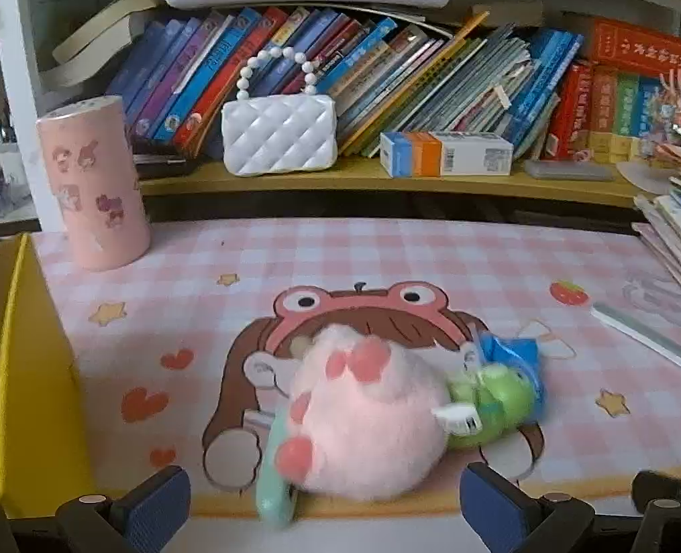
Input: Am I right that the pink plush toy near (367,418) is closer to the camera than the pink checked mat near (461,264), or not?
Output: yes
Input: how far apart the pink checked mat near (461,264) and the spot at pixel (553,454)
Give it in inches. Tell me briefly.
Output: Around 8.8 inches, point to point.
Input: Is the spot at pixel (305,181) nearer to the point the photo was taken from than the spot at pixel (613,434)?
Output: no
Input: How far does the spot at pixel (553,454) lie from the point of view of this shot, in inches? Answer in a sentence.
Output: It's about 10.5 inches away.
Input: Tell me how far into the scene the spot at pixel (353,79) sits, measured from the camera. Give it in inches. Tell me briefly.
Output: Close to 21.7 inches.
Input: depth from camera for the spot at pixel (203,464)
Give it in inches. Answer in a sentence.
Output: That's 10.4 inches.
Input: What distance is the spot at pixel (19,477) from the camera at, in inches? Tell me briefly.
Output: About 5.1 inches from the camera.
